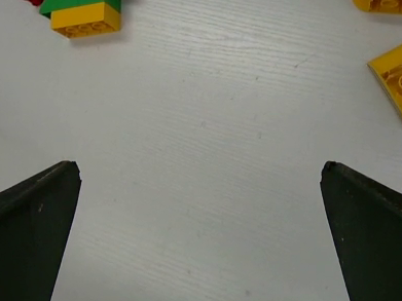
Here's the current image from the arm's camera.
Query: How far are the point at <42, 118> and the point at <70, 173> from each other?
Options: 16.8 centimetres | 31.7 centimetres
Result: 31.7 centimetres
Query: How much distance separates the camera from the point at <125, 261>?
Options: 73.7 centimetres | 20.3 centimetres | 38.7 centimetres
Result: 38.7 centimetres
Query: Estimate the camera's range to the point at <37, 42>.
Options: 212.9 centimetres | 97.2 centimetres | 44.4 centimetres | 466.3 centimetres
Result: 44.4 centimetres
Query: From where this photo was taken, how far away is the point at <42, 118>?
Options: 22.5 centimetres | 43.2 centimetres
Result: 43.2 centimetres
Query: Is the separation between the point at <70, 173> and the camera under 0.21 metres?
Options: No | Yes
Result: Yes
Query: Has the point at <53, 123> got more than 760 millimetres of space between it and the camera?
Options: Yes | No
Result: No
